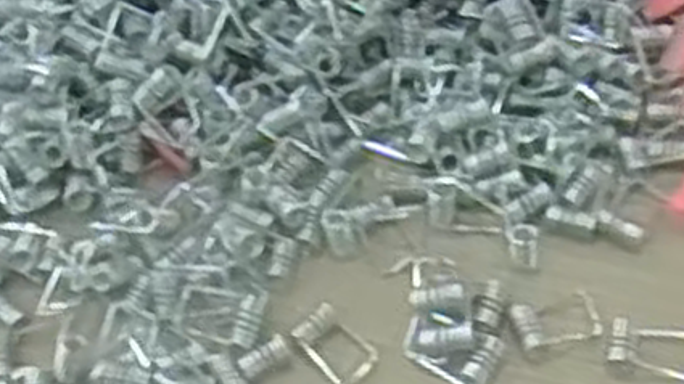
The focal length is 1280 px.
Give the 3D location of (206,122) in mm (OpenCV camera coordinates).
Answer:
(-40, -20, 376)

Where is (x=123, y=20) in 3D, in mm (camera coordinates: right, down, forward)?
(-66, -52, 387)

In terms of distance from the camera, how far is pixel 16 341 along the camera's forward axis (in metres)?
0.35

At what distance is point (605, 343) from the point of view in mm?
334

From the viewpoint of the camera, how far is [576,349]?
33.4cm

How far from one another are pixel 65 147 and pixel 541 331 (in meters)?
0.15

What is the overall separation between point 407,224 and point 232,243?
1.96 inches

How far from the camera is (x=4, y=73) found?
0.38 meters

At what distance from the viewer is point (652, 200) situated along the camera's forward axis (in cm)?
36.0

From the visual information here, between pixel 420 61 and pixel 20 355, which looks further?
pixel 420 61

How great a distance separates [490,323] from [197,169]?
98 millimetres

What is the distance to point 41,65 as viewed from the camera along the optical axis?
1.256 feet

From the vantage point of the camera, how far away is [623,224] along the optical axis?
35.6cm

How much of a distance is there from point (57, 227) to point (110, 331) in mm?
46

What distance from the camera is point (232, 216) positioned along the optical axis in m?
0.36

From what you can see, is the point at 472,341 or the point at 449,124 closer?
the point at 472,341

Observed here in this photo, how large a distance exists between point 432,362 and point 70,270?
0.10 metres

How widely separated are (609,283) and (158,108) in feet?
0.46

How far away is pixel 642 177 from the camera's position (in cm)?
36.4

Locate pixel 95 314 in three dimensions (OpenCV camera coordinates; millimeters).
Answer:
(-66, 33, 343)
